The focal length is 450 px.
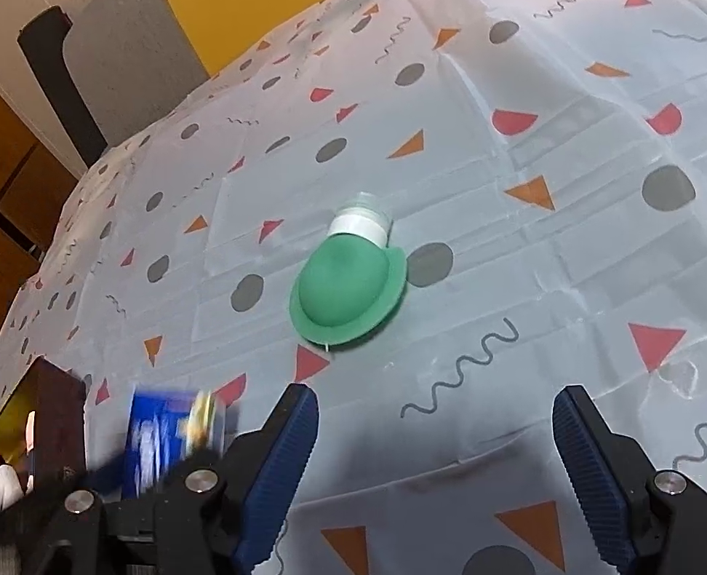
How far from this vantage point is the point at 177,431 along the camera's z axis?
215 mm

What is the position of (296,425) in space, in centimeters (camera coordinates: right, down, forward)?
(-1.5, 3.4, 10.6)

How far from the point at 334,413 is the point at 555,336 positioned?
0.119 metres

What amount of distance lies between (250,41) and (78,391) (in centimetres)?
75.8

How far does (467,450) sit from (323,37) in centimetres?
60.4

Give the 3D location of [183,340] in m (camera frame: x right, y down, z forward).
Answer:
(-0.135, 0.041, 0.334)

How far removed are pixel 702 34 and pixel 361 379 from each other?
1.186 ft

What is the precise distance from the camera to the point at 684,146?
0.200 m

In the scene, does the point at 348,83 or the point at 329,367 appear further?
the point at 348,83

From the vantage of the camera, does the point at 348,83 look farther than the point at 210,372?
Yes

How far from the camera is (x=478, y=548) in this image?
0.517 feet

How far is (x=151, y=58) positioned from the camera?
0.861 metres

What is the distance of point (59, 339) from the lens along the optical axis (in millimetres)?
483

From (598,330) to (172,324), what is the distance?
0.315 meters

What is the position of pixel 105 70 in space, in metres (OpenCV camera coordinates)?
(-0.643, -0.514, 0.894)

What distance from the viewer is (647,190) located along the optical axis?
19.4 cm

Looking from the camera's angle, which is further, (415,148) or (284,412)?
(415,148)

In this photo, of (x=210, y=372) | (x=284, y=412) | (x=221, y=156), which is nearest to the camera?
(x=284, y=412)

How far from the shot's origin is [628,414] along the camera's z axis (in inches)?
6.07

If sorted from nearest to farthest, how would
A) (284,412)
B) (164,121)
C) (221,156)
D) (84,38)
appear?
(284,412)
(221,156)
(164,121)
(84,38)

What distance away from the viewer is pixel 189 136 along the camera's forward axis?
0.592 m

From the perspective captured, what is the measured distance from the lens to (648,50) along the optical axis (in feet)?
0.811

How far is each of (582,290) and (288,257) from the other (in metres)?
0.203
